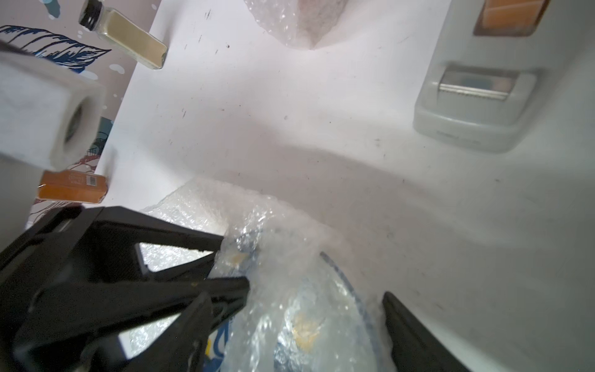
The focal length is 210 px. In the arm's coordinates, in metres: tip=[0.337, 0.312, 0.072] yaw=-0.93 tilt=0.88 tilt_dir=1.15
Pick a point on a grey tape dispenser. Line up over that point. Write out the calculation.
Grey tape dispenser: pixel (476, 106)
Spot straight below the gripper: (339, 284)
Offset right in the image ≈ 0.081 m
Offset up in the image ≈ 0.080 m
Image right, in the arm's axes = (cos(yaw), sin(yaw)) = (cos(-0.93), sin(-0.93)) = (0.598, -0.802)
Image up, in the arm's axes = (-sin(yaw), cos(yaw)) = (0.802, 0.598)
Move = offset right * image right + offset up * image up = 0.081 * (0.598, -0.802) + 0.080 * (0.802, 0.598) = (0.113, -0.017) m
Goal = tip + move = (0.337, 0.312) + (0.113, -0.017) = (0.450, 0.295) m
Distance to move = sqrt(0.113^2 + (-0.017)^2) = 0.114 m
Already lined up (within 0.02 m)? 0.114 >= 0.02, so no
